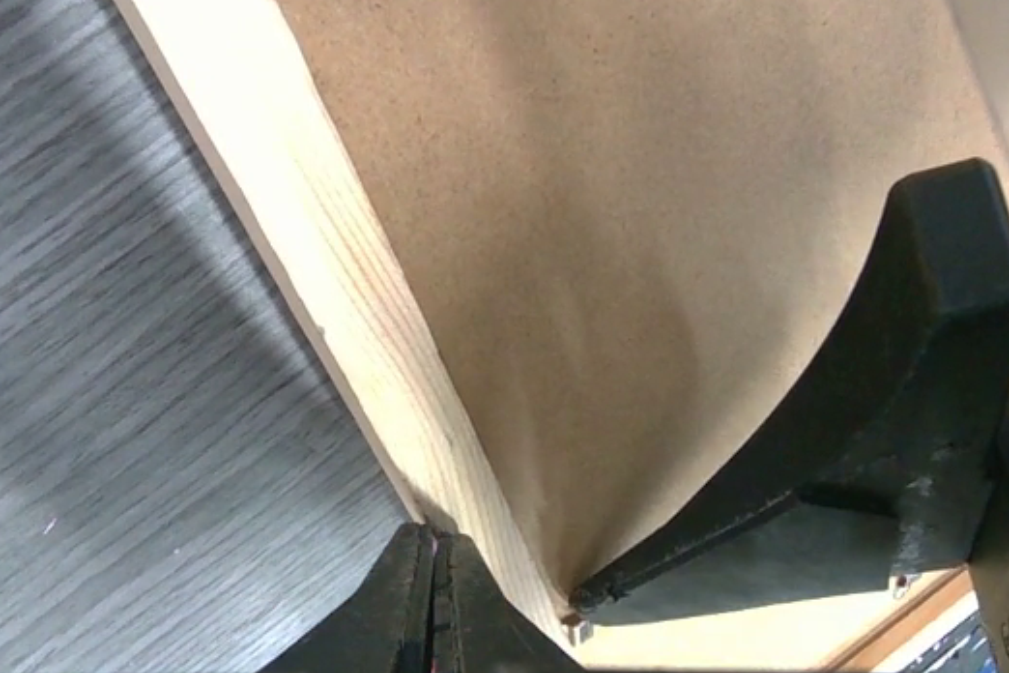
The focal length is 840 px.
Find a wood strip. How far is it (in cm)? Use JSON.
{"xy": [205, 20], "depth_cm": 10.5}
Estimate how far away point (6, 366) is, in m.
0.12
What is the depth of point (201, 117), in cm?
11.0
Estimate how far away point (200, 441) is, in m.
0.14
